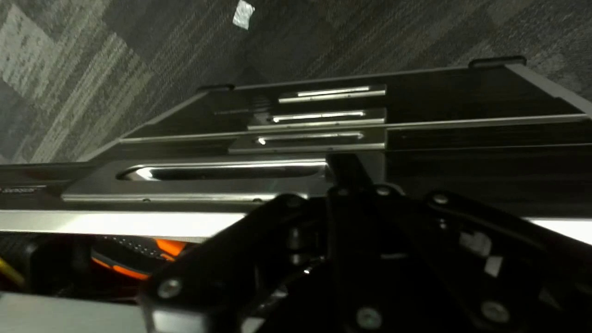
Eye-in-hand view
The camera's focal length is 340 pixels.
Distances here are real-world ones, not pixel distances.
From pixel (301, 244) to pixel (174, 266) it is 4.8 cm.
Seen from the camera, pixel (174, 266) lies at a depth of 8.2 cm.
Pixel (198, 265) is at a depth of 8.3 cm.
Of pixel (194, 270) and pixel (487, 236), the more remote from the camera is pixel (487, 236).
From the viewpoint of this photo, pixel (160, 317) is 7.3 cm away.
